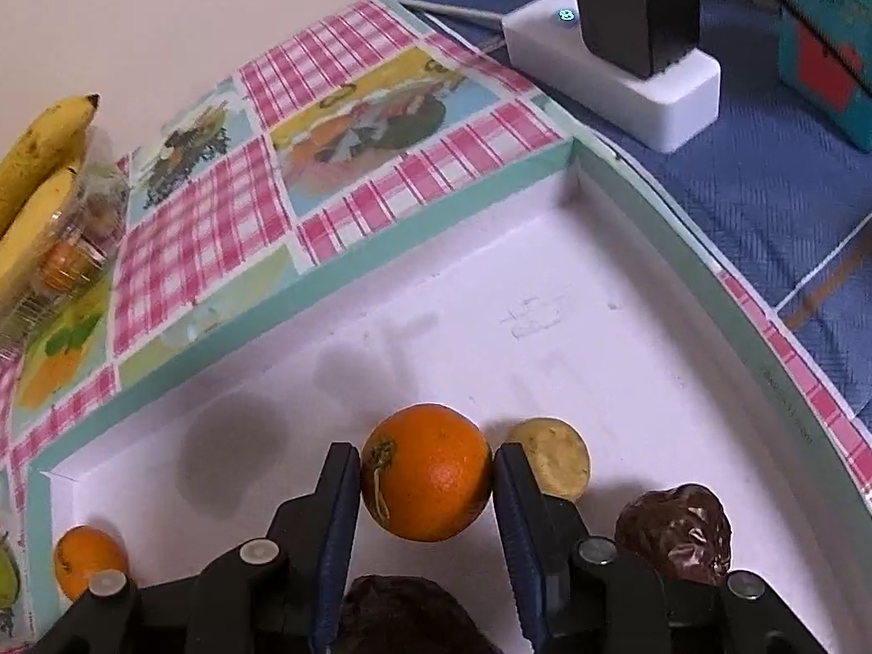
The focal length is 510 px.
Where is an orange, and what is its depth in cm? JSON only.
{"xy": [425, 469], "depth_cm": 10.6}
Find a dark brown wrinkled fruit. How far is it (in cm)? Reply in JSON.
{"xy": [412, 647], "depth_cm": 10.7}
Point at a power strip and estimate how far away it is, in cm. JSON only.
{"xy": [662, 110], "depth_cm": 17.7}
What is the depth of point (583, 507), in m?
0.136
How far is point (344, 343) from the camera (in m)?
0.191
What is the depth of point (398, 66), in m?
0.288
